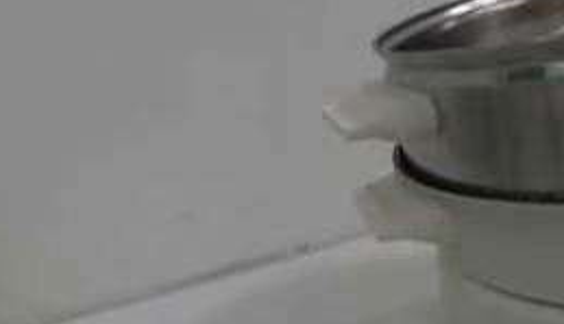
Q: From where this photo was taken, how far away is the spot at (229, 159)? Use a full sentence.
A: Along the camera's viewing axis, the spot at (229, 159) is 715mm out.
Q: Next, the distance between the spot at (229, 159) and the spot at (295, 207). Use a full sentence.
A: Measured point to point, the spot at (229, 159) and the spot at (295, 207) are 83mm apart.
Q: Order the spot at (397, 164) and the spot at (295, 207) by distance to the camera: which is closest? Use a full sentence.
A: Measured from the camera, the closer of the spot at (397, 164) and the spot at (295, 207) is the spot at (397, 164).
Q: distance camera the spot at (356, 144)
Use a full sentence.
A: The depth of the spot at (356, 144) is 730mm.
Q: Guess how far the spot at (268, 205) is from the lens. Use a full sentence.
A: Measured from the camera, the spot at (268, 205) is 731mm away.
